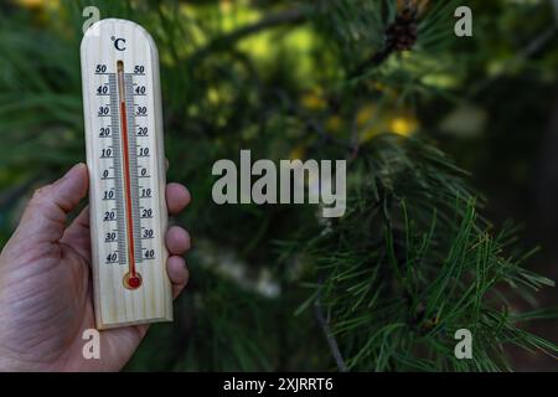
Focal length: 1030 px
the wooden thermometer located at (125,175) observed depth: 67.3 cm.
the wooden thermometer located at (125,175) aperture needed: 4.9 cm.
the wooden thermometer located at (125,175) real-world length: 19.8 cm.
